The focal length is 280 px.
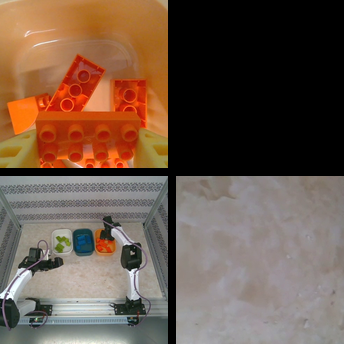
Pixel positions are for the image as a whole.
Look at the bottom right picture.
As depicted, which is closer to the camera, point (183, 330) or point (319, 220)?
point (183, 330)

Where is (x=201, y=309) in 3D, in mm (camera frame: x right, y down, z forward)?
(-54, 46, 253)

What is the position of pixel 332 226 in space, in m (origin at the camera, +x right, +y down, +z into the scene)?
(0.109, -0.052, 0.426)

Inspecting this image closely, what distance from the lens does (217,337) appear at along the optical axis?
0.267 meters

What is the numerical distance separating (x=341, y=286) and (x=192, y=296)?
27.3 centimetres

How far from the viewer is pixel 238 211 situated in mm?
288

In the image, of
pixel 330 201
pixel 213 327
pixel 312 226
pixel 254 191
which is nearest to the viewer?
pixel 213 327

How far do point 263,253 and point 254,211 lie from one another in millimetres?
48

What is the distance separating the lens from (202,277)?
0.254 m

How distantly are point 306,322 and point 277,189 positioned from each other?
0.177 metres

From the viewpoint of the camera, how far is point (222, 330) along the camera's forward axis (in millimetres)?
271

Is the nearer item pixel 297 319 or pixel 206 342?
pixel 206 342

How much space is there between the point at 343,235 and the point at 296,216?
4.93 inches

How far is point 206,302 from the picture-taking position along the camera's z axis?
257 mm

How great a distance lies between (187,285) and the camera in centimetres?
24.2

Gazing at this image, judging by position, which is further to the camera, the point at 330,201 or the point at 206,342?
the point at 330,201

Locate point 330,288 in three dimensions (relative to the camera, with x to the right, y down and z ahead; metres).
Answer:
(0.103, 0.042, 0.419)

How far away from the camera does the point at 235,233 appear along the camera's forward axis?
0.285 metres

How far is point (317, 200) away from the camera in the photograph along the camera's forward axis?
398 mm

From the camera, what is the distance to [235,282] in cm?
28.4

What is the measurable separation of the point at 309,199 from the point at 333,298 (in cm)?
15.3

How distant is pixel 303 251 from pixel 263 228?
8.0 centimetres

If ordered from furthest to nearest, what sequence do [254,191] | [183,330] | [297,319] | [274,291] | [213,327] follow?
[297,319], [274,291], [254,191], [213,327], [183,330]
